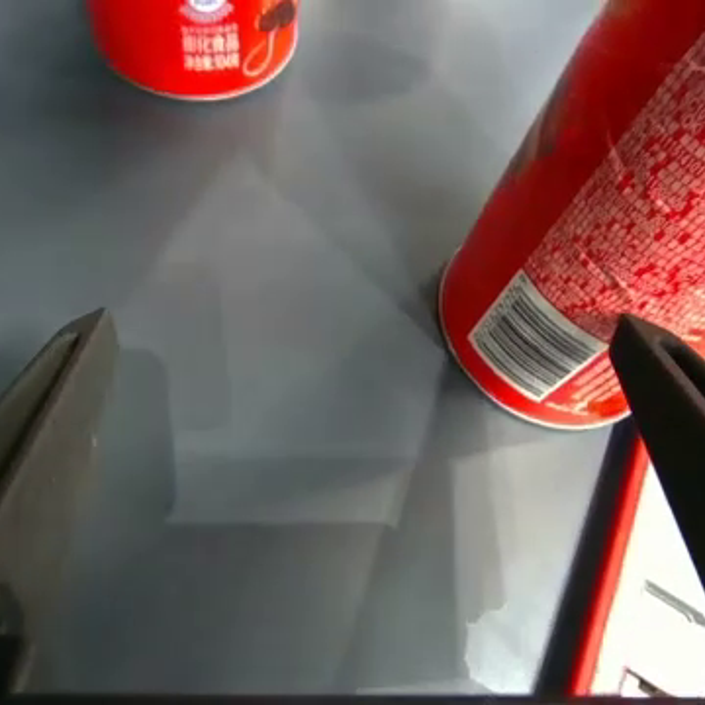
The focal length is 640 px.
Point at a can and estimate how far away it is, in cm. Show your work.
Pixel: (196, 49)
Opposite edges: (100, 49), (294, 49)
Span in the image = 294 - 100 = 194 px
Real span ≈ 5.8 cm
Distance from the camera = focal length × real span / span in the image = 640 × 5.8 / 194 = 19.1 cm
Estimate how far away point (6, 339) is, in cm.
16.4
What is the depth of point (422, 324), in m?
0.178
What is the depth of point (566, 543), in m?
0.159
